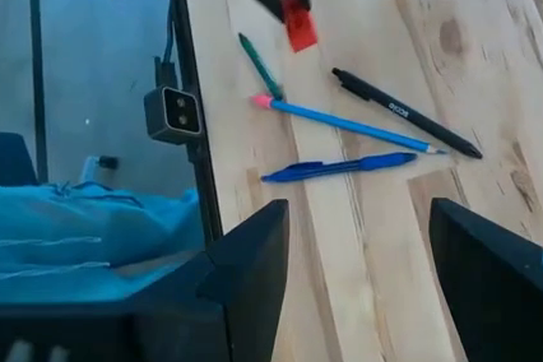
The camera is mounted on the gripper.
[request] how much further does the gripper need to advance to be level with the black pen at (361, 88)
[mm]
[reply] 255
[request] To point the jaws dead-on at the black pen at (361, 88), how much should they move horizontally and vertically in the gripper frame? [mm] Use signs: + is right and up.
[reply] [19, -23]
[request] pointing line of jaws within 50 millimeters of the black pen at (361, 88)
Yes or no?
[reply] Yes
